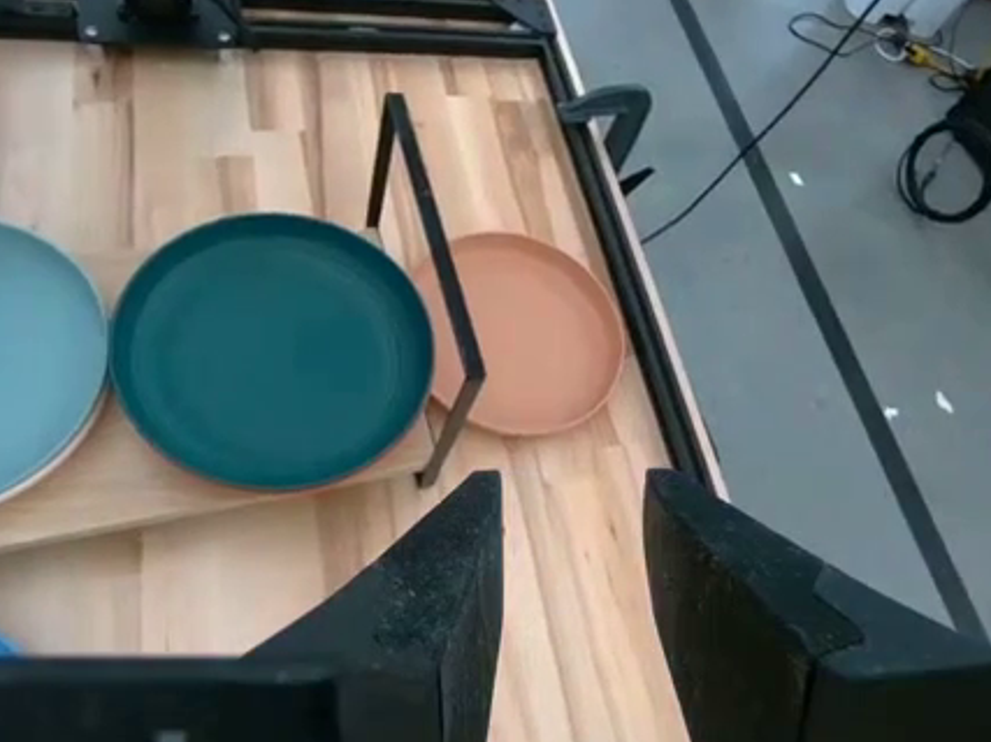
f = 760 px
Horizontally, the dark teal plate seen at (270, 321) is offset from the gripper to the left.
The approach depth from the fingertips to the dark teal plate is about 369 mm.
